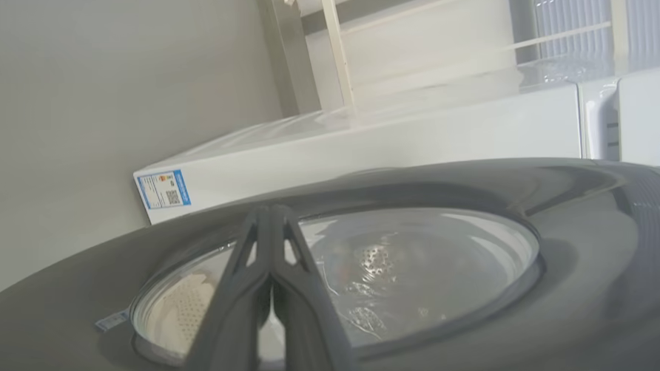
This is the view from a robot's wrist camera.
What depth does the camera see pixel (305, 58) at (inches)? 47.3 in or so.
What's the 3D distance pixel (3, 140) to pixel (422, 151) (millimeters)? Approximately 543 mm.
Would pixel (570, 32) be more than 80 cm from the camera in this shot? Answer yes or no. Yes.
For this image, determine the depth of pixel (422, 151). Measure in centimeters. Estimated at 44.0 cm.
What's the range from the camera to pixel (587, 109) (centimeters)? Its depth is about 37.6 cm.
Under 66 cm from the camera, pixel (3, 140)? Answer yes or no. Yes.
